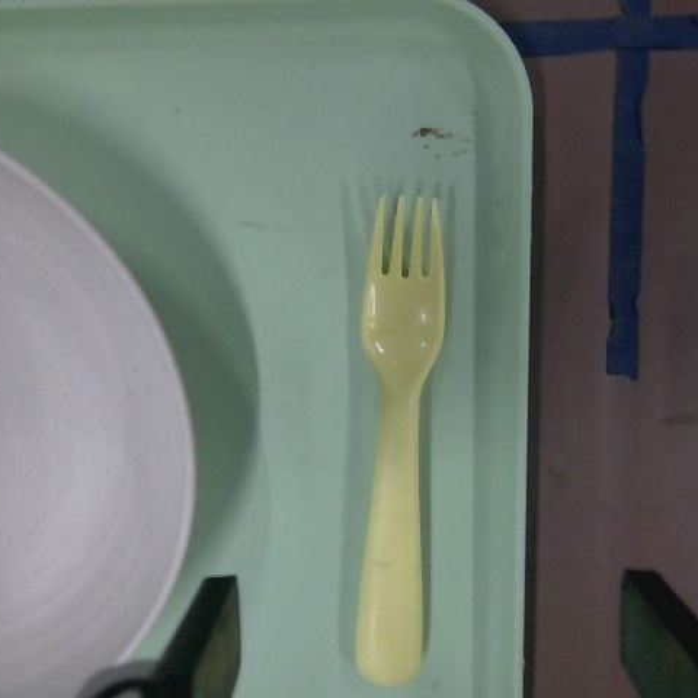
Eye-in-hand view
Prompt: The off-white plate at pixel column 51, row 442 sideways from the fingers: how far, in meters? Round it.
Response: 0.11 to the left

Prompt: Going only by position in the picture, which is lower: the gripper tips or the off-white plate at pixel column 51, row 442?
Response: the gripper tips

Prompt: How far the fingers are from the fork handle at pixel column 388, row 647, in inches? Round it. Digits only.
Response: 3

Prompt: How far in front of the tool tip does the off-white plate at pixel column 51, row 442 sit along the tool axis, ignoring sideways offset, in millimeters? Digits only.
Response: 53

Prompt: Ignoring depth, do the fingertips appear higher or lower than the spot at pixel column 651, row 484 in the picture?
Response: lower

